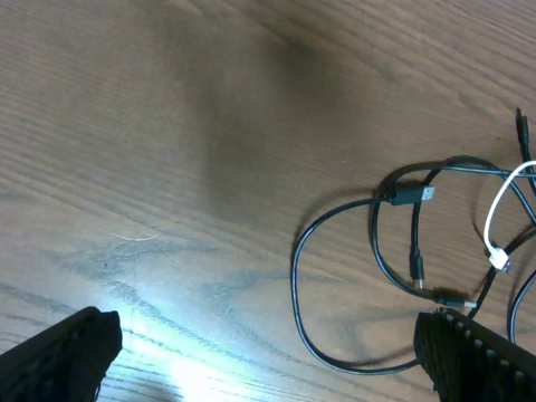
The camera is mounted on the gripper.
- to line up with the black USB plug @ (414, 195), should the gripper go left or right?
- right
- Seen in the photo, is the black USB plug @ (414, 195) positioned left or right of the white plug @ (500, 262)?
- left
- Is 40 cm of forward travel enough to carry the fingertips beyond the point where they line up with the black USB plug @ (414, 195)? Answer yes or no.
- yes
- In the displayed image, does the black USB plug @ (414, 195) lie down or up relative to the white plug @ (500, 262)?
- up
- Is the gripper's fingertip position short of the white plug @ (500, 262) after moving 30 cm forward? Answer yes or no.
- no
